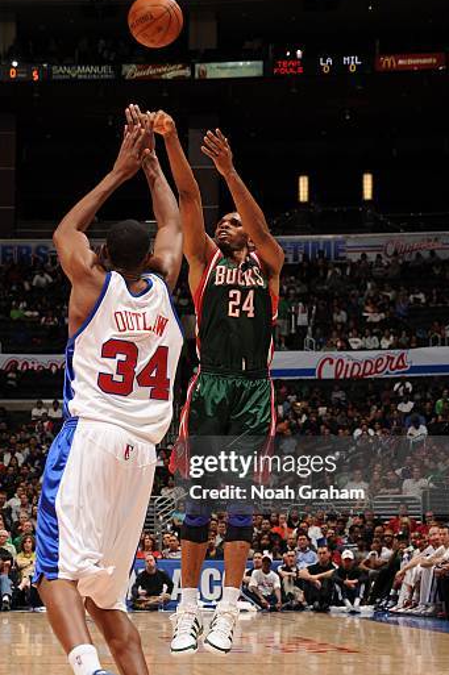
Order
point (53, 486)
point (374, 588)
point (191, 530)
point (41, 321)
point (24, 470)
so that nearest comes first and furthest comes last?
1. point (53, 486)
2. point (191, 530)
3. point (374, 588)
4. point (24, 470)
5. point (41, 321)

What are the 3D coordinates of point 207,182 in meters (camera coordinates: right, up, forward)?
(-0.54, 4.89, 36.77)

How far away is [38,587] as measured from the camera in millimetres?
5631

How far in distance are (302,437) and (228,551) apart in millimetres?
14836

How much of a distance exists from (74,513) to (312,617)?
44.7 ft

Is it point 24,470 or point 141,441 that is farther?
point 24,470

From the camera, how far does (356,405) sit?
93.7 ft

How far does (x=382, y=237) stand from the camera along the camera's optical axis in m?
34.9

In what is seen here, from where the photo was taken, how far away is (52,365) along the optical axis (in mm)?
31766

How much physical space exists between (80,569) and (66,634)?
31cm

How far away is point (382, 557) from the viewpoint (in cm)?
2043

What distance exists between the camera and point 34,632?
15101 millimetres

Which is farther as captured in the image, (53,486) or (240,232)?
(240,232)

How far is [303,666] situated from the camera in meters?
10.7

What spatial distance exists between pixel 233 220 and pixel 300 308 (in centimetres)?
2424

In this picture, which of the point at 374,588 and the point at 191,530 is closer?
the point at 191,530

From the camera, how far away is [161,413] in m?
5.83

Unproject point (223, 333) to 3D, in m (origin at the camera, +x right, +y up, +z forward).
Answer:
(-0.01, 0.03, 7.91)

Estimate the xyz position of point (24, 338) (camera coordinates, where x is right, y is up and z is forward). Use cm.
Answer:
(-556, -4, 3250)

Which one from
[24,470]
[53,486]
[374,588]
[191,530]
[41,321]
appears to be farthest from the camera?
[41,321]

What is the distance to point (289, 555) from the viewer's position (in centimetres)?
2051

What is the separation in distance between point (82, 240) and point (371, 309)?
88.3 ft

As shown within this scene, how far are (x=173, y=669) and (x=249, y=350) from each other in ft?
13.0
